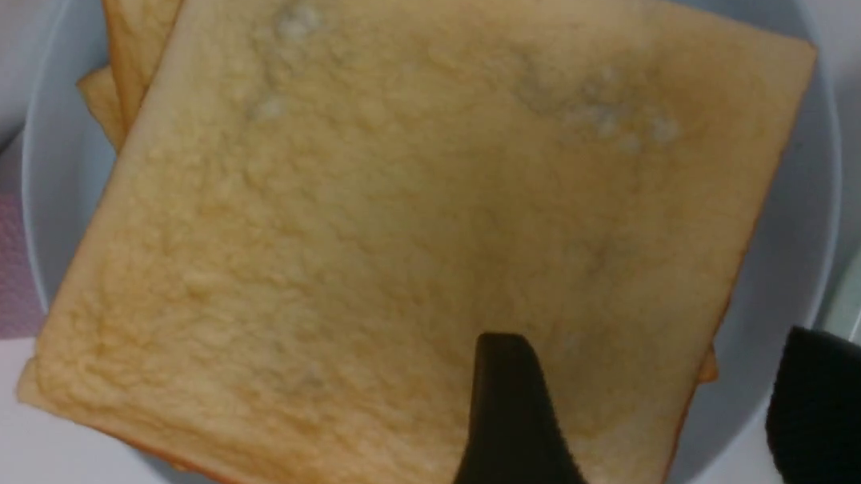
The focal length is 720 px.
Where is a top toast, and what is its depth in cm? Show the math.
Pixel: (402, 174)
Opposite edges: (136, 124), (712, 334)
Span in the image = sqrt((712 - 136)^2 + (334 - 124)^2) = 613 px
True span ≈ 11.7 cm
Depth = focal length * true span / span in the image = 720 * 11.7 / 613 = 13.7 cm
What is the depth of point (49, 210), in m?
0.191
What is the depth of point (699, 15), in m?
0.137
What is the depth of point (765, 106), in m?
0.134
